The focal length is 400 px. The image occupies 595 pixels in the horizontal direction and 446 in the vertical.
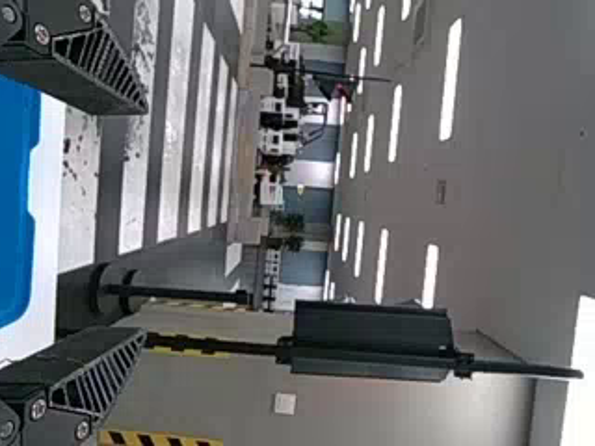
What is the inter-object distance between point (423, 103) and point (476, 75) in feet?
5.460

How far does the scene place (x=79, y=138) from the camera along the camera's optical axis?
2.025m

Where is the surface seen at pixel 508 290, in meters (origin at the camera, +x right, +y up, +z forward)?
(1.515, -0.488, 2.905)

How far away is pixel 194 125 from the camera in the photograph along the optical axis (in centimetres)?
417.2

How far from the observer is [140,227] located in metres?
2.948

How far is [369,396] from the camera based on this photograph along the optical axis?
250.2 cm

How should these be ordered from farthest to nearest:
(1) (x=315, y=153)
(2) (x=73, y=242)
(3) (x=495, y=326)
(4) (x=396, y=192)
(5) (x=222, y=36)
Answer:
(1) (x=315, y=153)
(4) (x=396, y=192)
(5) (x=222, y=36)
(3) (x=495, y=326)
(2) (x=73, y=242)

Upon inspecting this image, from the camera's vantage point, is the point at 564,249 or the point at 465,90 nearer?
the point at 564,249

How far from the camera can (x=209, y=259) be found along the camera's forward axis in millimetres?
5541

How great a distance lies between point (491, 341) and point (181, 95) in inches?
129.63

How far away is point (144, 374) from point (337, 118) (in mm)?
10560

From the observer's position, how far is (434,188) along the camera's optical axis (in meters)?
4.706

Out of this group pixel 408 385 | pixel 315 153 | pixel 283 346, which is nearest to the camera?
pixel 283 346

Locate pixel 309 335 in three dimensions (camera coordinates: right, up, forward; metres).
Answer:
(0.052, -0.495, 1.772)

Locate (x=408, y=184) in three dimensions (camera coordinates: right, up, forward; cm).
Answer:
(158.9, 55.0, 582.3)

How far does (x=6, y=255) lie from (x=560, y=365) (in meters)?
2.677

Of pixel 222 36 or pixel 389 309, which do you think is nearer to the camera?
pixel 389 309

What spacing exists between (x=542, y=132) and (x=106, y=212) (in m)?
2.857

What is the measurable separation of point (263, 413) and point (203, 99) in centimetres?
330.1

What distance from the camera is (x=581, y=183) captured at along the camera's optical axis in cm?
226.8

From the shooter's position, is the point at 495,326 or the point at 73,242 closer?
the point at 73,242

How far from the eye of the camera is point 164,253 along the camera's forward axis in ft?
11.795

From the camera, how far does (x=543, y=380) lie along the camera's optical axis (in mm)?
2404
